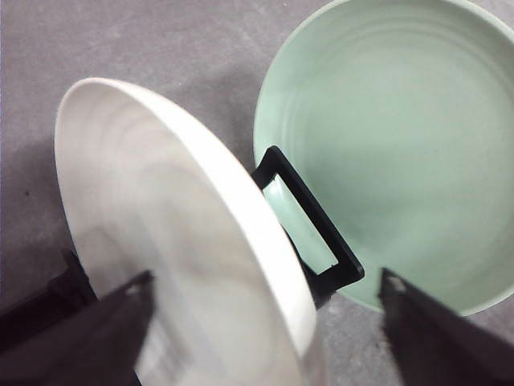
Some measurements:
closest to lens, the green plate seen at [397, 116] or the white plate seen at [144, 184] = the white plate
